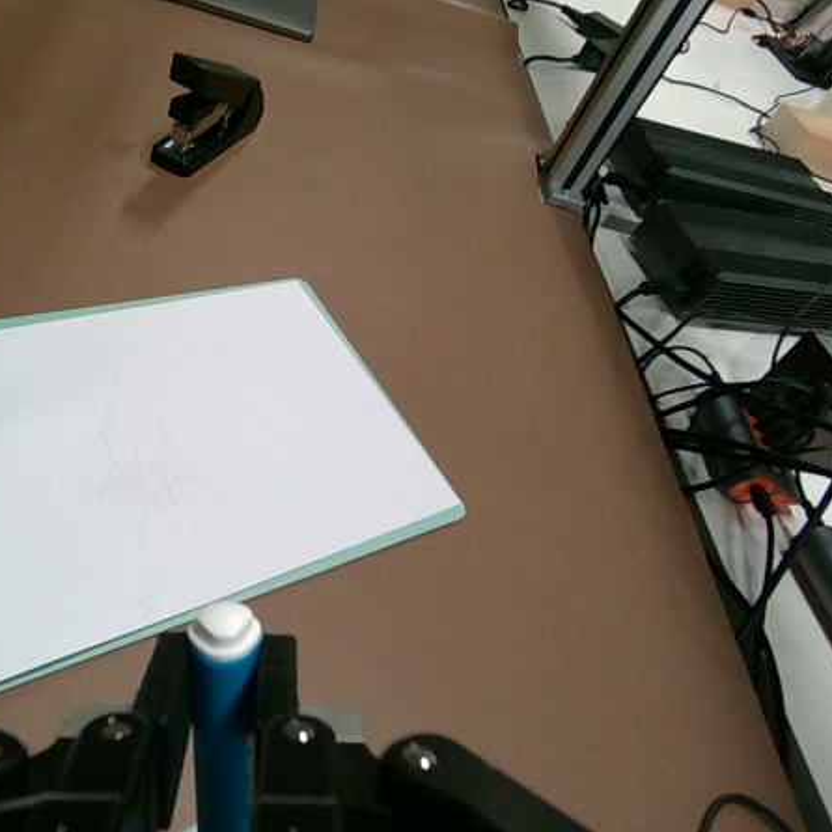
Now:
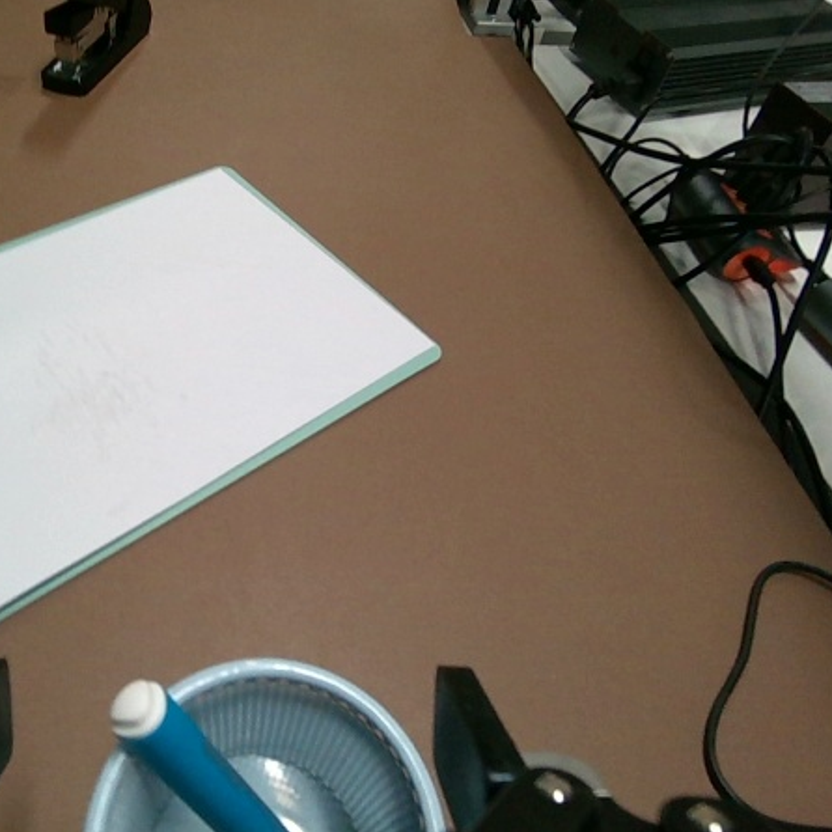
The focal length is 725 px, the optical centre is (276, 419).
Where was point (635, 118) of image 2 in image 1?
[676, 322]
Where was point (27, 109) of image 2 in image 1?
[132, 177]
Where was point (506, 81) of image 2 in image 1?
[568, 255]
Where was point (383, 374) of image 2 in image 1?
[409, 521]
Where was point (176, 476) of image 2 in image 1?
[204, 579]
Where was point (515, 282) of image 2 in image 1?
[543, 458]
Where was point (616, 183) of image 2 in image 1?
[648, 379]
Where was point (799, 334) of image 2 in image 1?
[789, 573]
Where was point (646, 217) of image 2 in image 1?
[670, 420]
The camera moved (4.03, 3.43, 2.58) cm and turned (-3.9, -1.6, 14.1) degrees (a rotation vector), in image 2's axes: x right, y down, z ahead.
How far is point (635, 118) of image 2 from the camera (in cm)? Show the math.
Match in image 1: (676, 322)
Lens distortion: small
Without the rotation = (676, 322) rotated by (3.9, 1.6, -14.1) degrees = (666, 169)
Shift in y = 169 - 118 = 51 px
Pixels from centre = 169 - 419 = -250 px
Depth = (focal length * move down - pixels from centre * move ahead) / shift = (725 * 3.43 - (-250) * 2.58) / 51 = (2486.75 - (-645)) / 51 = 3131.75 / 51 = 61.4 cm
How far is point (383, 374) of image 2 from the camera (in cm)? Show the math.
Match in image 1: (409, 521)
Lens distortion: small
Without the rotation = (409, 521) rotated by (3.9, 1.6, -14.1) degrees = (444, 434)
Shift in x = 444 - 383 = 61 px
Pixels from centre = 444 - 276 = 168 px
Depth = (focal length * move right - pixels from centre * move ahead) / shift = (725 * 4.03 - 168 * 2.58) / 61 = (2921.75 - 433.44) / 61 = 2488.31 / 61 = 40.8 cm
